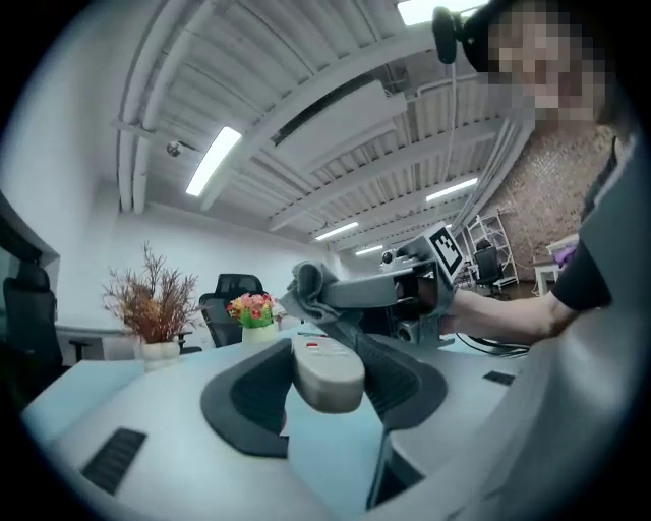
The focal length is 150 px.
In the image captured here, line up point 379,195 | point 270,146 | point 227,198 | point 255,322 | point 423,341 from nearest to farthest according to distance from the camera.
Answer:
point 423,341
point 255,322
point 270,146
point 227,198
point 379,195

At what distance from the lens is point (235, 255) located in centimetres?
320.5

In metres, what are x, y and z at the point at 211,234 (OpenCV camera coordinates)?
(-2.424, -0.487, 2.840)

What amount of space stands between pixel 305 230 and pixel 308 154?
3.366 m

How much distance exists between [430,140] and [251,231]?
14.814ft

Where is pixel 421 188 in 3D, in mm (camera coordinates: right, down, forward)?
(2922, -2062, 3943)

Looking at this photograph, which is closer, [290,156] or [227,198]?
[290,156]

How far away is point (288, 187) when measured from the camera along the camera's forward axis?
3.210 m

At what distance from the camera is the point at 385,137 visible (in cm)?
225.6

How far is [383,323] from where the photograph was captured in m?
0.182

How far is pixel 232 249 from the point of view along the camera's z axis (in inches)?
125.18

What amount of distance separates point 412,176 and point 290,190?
10.174 feet

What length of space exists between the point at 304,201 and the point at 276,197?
69.6 centimetres

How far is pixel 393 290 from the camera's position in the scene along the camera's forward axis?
0.145 metres

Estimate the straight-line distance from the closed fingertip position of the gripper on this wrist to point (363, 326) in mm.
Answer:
89

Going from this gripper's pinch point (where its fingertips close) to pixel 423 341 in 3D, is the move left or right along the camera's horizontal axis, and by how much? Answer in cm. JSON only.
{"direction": "right", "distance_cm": 10.9}

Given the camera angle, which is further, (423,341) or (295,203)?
(295,203)

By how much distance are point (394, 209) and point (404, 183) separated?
0.871 metres

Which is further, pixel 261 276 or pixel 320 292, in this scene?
pixel 261 276

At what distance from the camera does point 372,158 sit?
8.944 feet

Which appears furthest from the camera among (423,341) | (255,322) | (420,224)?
(420,224)

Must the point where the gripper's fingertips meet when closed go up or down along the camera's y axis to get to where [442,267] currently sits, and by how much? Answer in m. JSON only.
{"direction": "up", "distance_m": 0.042}

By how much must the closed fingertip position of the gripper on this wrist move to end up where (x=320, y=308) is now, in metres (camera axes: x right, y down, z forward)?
(-0.011, -0.004, 0.032)

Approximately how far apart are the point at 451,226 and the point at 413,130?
17.579 ft

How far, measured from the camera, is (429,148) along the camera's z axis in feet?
7.323

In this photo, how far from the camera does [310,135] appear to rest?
1.825 metres

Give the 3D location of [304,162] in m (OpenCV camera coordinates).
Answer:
(-0.325, -1.573, 2.294)
